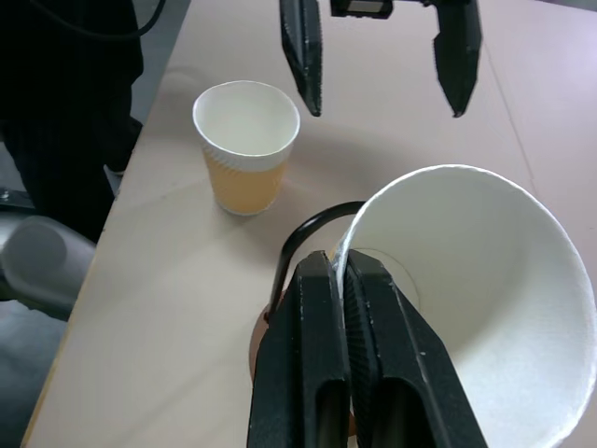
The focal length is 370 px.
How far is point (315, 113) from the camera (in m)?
0.17
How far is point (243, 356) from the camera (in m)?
0.25
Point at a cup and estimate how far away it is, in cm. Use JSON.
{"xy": [247, 121], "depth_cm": 26.8}
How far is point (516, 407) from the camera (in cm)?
10.0
